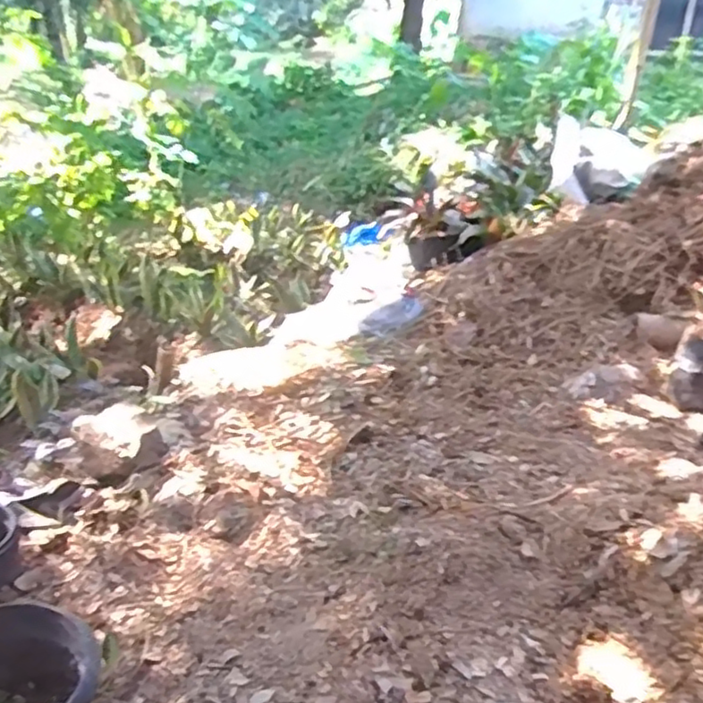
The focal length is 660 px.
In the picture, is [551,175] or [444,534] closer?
[444,534]

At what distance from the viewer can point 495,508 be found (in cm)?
114.1

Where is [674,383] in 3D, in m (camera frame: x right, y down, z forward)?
(0.753, 0.083, 1.567)

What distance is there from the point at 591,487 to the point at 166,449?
0.874 meters

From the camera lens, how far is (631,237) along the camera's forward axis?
76.53 inches

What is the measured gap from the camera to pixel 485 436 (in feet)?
4.703

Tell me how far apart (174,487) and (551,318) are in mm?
1090

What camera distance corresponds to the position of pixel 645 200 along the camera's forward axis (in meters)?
2.053

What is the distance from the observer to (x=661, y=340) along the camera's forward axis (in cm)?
172.6

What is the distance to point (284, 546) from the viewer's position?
114.0 cm

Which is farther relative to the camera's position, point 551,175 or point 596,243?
point 551,175

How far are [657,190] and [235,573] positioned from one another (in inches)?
67.24

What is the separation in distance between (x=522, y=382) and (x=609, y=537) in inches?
26.11

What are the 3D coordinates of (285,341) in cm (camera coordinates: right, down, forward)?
(-20.5, -2.1, 206.1)

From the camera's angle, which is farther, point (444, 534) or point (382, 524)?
point (382, 524)

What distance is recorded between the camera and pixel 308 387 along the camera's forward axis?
1754 millimetres

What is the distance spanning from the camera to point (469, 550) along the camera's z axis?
1.018 m

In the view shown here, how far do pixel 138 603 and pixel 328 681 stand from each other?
377mm

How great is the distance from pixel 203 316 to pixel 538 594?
2020 mm

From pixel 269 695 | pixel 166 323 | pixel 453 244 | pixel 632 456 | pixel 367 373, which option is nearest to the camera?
pixel 269 695

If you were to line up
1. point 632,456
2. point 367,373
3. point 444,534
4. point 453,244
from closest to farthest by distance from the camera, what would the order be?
point 444,534, point 632,456, point 367,373, point 453,244

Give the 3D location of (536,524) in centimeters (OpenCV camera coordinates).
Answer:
(30.6, 29.1, 107.4)

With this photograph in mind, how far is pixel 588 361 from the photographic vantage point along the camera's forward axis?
1702 millimetres
